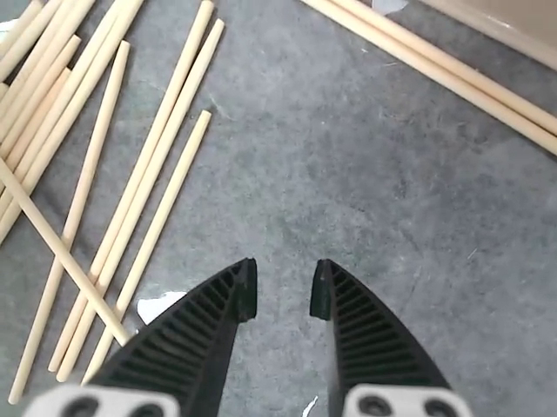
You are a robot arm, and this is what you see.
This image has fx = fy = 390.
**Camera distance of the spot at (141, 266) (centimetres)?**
19.1cm.

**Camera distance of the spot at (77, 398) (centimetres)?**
7.2cm.

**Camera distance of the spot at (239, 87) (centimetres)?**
17.9cm.

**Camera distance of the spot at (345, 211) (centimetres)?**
17.8cm.

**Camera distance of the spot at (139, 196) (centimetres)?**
18.8cm.

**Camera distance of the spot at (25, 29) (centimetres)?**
18.8cm.

